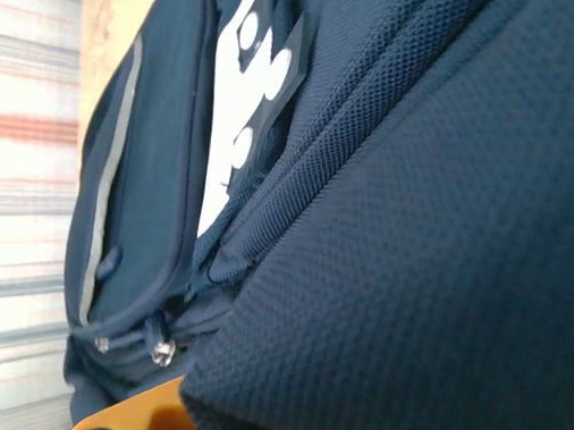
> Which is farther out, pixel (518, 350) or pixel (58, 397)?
pixel (58, 397)
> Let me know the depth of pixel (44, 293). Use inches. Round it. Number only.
24
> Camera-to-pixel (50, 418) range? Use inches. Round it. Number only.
25
